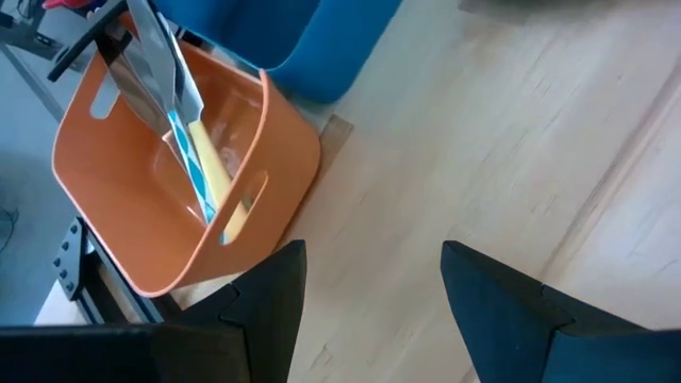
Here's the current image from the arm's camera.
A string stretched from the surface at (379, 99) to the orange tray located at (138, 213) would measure 20.6 cm.
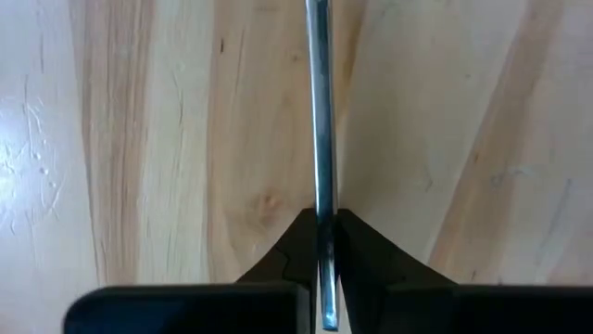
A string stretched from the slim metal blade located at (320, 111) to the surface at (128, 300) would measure 6.2 cm.
